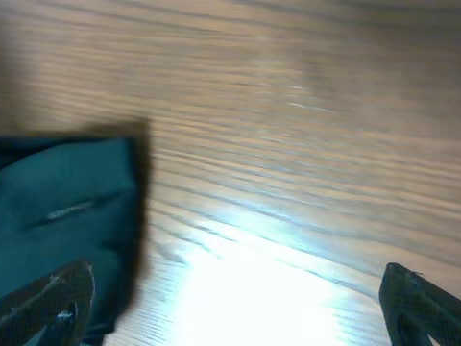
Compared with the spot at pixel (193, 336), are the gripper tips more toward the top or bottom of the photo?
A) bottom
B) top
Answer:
B) top
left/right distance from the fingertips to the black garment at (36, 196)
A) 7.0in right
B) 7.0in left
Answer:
B) 7.0in left
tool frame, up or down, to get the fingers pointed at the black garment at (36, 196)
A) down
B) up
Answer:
A) down
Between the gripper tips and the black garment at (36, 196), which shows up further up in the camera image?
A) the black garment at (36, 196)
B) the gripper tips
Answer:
A) the black garment at (36, 196)
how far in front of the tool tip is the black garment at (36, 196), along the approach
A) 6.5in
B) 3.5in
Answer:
A) 6.5in
